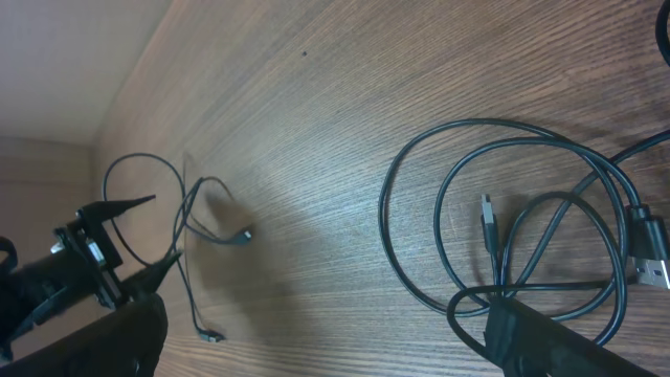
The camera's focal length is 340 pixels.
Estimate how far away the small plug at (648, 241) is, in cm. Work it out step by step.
Actual size: about 3.4 cm
Endpoints: (646, 205), (652, 284)
Size in pixels = sqrt((652 - 646)^2 + (284 - 205)^2) = 79 px
Depth = focal length * actual size / size in pixels = 340 * 3.4 / 79 = 14.6 cm
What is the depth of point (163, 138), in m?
0.540
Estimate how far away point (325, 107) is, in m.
0.288
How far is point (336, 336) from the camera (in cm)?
27.5
